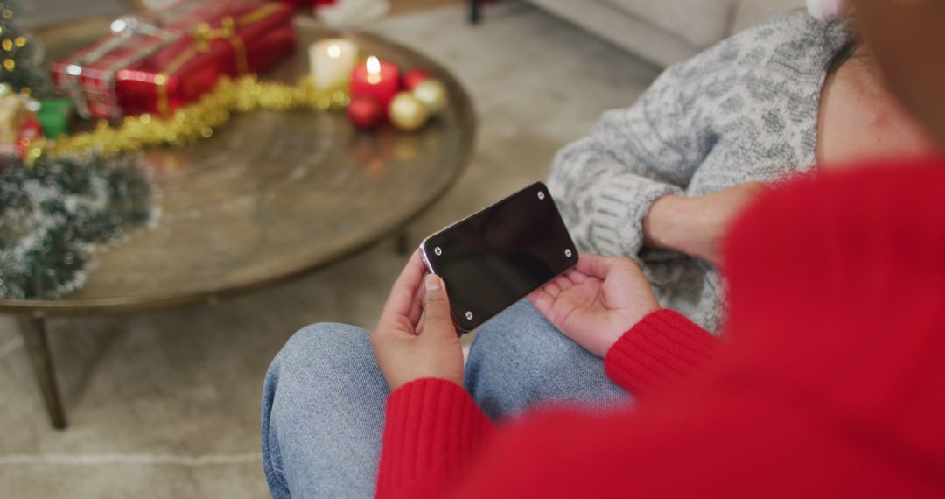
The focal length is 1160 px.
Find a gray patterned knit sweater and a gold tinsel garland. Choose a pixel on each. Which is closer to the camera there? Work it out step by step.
Gray patterned knit sweater: pixel (698, 147), depth ≈ 147.7 cm
Gold tinsel garland: pixel (193, 118), depth ≈ 202.1 cm
Depths: 147.7 < 202.1
Closer to the camera: gray patterned knit sweater
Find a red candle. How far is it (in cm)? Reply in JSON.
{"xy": [375, 81], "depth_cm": 213.9}
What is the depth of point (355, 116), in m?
2.074
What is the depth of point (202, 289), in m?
1.674
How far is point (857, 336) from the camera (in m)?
0.886
